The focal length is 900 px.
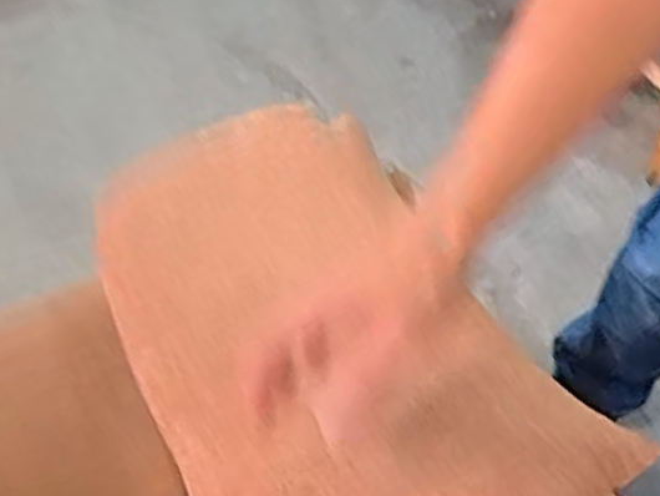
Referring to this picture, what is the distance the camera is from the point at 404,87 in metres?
1.47

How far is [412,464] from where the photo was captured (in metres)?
0.52

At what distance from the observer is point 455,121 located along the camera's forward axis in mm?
1428

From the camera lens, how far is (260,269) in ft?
2.06

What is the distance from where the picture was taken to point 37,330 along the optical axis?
0.75 meters

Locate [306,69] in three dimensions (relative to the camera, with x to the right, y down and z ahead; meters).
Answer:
(-0.031, -0.293, 1.541)

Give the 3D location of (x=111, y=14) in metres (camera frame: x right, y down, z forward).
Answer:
(-0.364, -0.395, 1.653)

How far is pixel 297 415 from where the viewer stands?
53.3cm

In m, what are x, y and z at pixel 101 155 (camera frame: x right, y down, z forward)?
(-0.341, -0.137, 1.458)

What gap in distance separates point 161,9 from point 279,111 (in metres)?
0.99

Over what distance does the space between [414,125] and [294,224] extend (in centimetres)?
82.0

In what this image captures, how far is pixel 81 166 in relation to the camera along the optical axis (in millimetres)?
1433

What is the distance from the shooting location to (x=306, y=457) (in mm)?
521

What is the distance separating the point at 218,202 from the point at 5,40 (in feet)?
3.49

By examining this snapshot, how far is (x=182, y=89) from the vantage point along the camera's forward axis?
153.1 centimetres

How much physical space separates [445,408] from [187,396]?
16.5 centimetres
